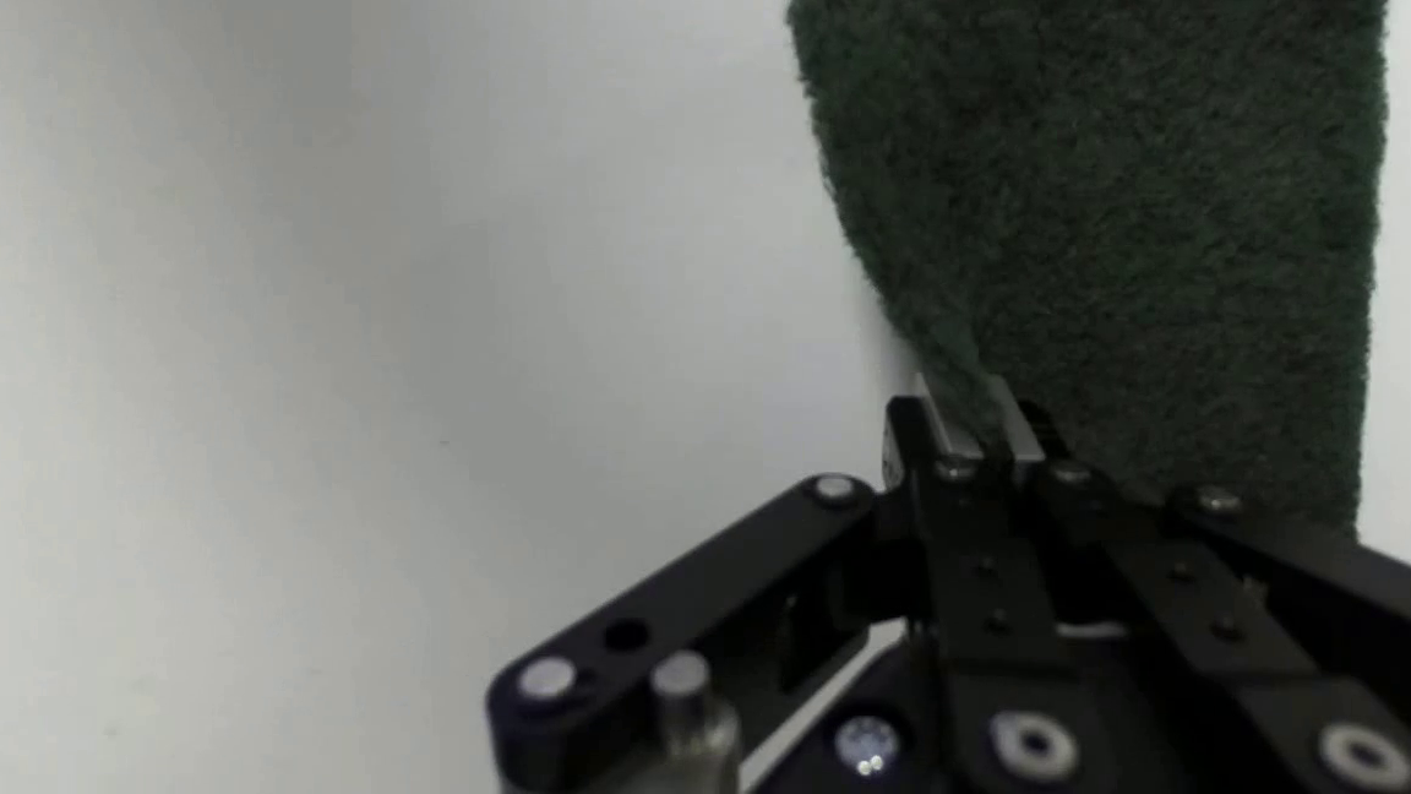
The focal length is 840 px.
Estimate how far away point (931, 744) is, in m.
0.077
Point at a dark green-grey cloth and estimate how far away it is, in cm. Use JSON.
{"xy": [1138, 206], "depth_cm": 15.6}
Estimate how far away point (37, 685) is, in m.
0.219
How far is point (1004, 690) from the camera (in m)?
0.076
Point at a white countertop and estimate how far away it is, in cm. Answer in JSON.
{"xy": [426, 279], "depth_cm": 18.0}
